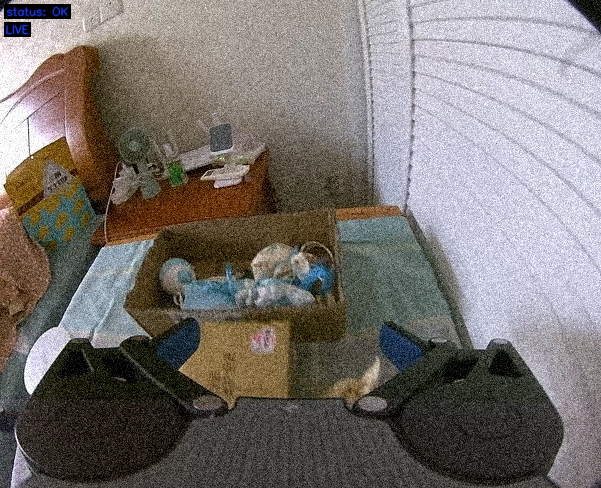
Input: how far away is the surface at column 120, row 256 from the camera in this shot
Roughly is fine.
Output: 17 inches
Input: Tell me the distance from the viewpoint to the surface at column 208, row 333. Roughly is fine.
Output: 9 inches
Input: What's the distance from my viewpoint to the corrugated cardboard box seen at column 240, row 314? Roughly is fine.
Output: 9 inches
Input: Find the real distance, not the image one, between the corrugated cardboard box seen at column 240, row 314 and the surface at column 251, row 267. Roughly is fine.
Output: 4 inches
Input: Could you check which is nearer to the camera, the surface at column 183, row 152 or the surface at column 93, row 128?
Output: The surface at column 93, row 128
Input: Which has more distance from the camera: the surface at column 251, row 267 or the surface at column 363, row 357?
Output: The surface at column 251, row 267
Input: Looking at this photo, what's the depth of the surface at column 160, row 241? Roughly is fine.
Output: 13 inches
